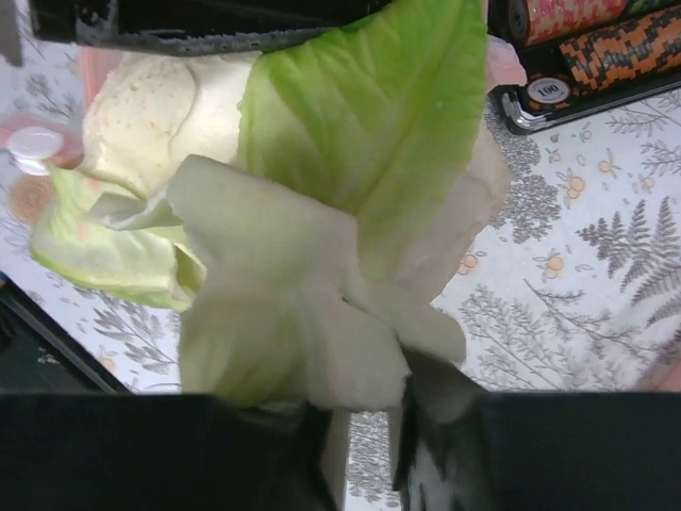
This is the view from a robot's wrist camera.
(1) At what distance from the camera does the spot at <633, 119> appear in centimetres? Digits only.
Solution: 32.2
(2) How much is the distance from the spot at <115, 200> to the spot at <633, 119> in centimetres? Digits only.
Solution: 34.7
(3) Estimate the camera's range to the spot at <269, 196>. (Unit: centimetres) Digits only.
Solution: 8.7
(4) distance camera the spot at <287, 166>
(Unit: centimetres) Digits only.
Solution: 9.8
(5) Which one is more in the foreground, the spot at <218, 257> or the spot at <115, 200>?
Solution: spot at <218, 257>
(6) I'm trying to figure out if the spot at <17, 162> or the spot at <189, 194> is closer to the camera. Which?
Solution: spot at <189, 194>
